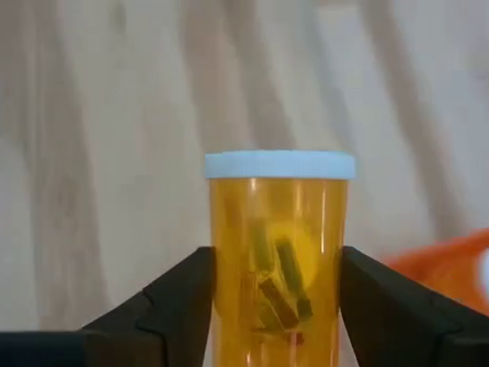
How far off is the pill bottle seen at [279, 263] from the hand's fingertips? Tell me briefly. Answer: I'd put it at 21 mm.
